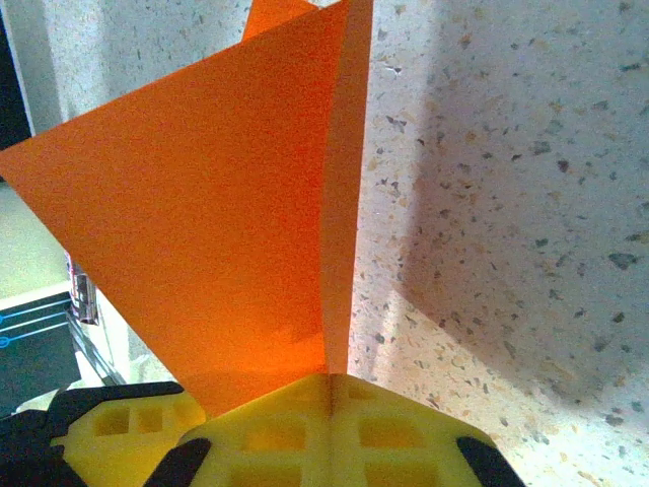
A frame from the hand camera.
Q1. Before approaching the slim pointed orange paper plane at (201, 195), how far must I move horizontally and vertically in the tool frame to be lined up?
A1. 1.1 inches left, then 1.8 inches up

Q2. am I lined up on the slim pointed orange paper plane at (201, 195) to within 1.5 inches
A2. no

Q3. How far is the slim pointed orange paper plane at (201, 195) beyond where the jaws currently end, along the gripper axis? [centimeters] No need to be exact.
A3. 1 centimeter

